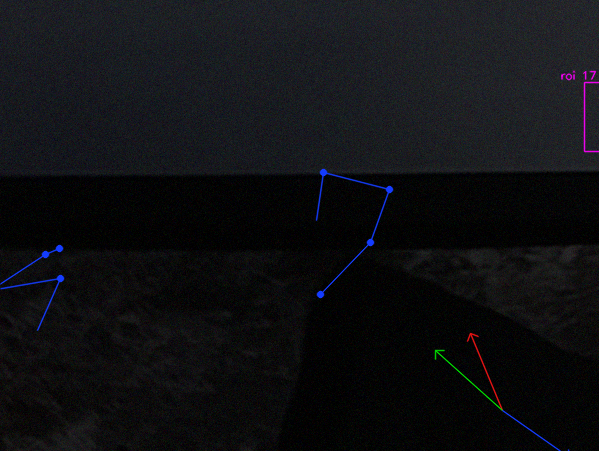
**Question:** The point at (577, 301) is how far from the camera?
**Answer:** 24.2 centimeters

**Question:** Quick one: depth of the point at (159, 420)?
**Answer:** 23.3 centimeters

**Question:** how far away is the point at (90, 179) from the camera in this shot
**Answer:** 27.8 centimeters

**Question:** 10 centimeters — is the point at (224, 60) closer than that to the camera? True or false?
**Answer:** false

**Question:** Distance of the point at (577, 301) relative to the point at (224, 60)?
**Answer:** 13.4 centimeters

